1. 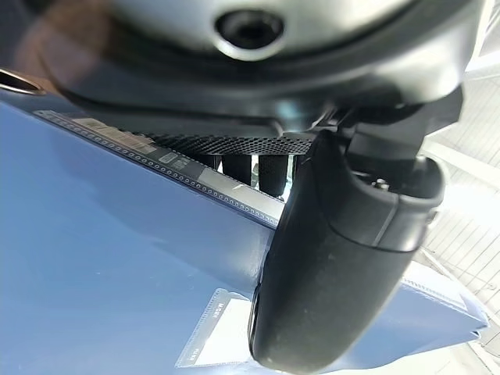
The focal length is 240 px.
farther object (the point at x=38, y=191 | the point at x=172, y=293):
The point at x=172, y=293.
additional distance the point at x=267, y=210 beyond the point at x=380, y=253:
4.0 centimetres.
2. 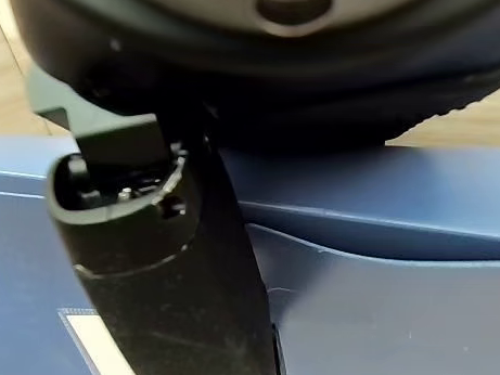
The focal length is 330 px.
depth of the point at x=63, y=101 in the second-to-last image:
8.4 centimetres.
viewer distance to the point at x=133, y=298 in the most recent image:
5.5 centimetres.
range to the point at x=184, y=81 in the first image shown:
5.3 centimetres.
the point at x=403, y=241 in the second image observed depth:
6.9 centimetres.
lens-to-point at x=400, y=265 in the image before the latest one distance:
6.8 centimetres.
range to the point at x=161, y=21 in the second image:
4.7 centimetres.
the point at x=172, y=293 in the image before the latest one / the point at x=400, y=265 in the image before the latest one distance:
10.6 centimetres.
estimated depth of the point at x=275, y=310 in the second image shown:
8.3 centimetres.
